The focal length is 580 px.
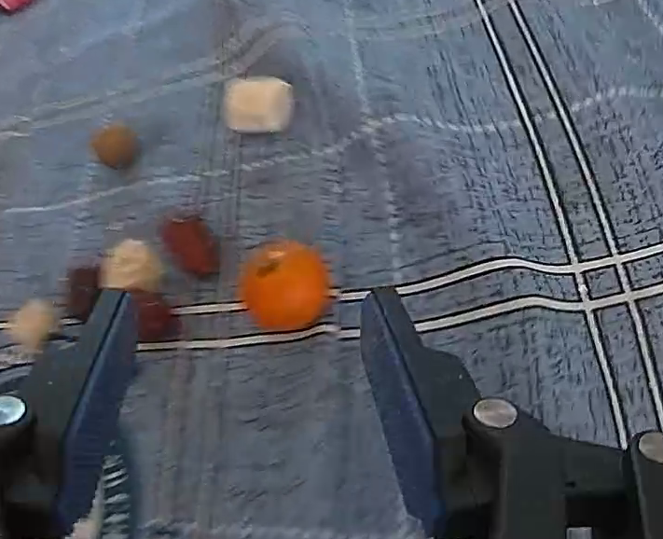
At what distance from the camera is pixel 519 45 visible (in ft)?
0.788

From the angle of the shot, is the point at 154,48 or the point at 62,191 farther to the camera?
the point at 154,48

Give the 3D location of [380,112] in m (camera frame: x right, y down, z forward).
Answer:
(0.021, -0.063, 0.228)

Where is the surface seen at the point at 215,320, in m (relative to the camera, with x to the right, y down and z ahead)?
(-0.044, 0.020, 0.217)

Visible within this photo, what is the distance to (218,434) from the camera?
0.632 ft

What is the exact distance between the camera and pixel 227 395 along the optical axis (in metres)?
0.200

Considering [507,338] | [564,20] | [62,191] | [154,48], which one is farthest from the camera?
[154,48]

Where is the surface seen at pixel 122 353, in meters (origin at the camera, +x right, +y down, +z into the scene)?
(-0.038, 0.017, 0.101)

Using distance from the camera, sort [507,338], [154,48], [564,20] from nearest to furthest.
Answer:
[507,338] → [564,20] → [154,48]

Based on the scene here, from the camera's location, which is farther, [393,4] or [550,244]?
[393,4]

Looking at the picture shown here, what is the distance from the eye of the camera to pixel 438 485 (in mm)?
76

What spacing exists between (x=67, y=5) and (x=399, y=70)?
31.2cm

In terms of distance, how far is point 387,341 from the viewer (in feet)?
0.339

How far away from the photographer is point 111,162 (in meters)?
0.270

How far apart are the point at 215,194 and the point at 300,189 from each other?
4.0 centimetres

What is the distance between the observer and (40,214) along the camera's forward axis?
275 millimetres

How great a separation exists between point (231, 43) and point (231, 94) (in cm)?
6.3

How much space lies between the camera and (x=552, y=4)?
0.793 feet

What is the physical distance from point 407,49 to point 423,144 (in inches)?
2.86

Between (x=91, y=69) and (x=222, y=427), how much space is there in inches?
10.22

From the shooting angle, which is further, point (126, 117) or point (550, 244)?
point (126, 117)

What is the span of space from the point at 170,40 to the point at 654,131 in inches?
10.86

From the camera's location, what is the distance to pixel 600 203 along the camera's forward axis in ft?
0.646
